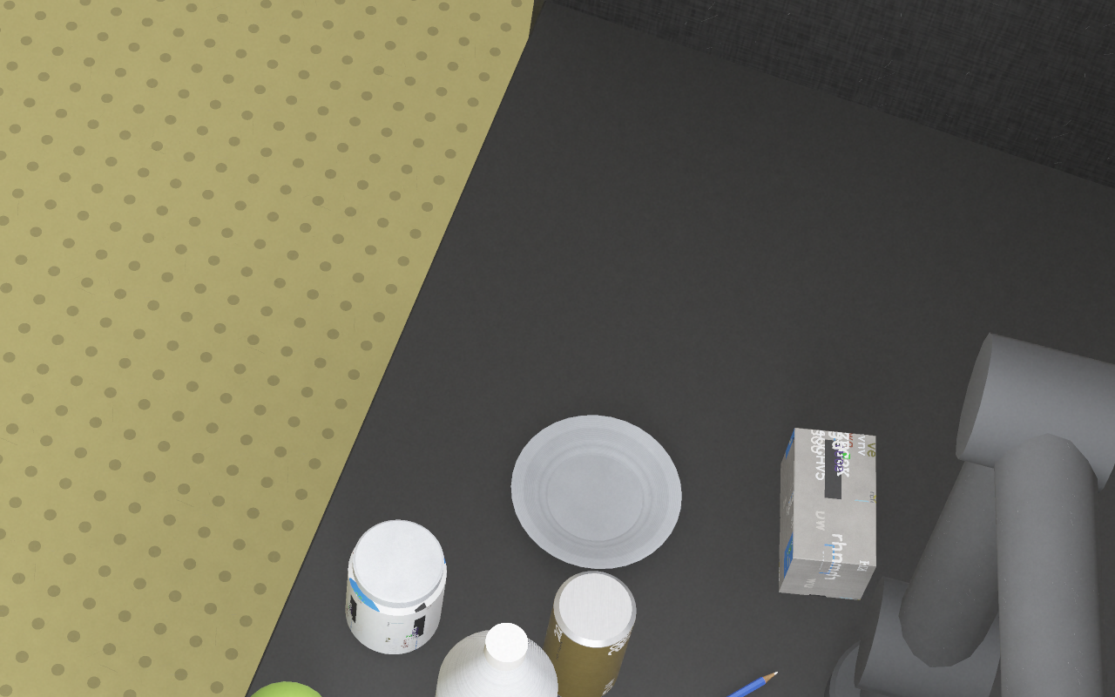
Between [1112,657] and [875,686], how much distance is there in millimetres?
293

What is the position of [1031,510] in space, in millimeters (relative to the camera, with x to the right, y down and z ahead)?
(315, 107, 1722)

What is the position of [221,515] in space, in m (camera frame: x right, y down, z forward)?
(-0.372, 0.185, 2.866)

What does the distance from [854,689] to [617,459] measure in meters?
0.292

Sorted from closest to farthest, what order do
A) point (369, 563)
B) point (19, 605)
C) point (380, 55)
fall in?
1. point (369, 563)
2. point (19, 605)
3. point (380, 55)

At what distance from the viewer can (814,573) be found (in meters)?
2.168

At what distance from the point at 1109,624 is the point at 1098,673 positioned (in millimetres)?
549

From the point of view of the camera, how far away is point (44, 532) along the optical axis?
9.299 ft

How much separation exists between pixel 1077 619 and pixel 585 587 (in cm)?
48.3

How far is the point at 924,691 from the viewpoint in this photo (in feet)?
6.597

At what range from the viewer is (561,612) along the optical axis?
2.042m

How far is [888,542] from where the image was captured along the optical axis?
2.239 metres

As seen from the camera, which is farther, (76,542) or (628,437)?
(76,542)

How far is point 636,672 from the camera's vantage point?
2.155m

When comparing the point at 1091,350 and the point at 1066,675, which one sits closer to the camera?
the point at 1066,675

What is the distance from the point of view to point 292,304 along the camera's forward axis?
3.008m

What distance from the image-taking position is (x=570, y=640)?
2.039m

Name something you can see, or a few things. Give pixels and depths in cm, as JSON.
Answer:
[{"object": "can", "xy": [589, 632], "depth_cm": 203.6}, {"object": "jar", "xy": [395, 587], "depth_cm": 205.7}]
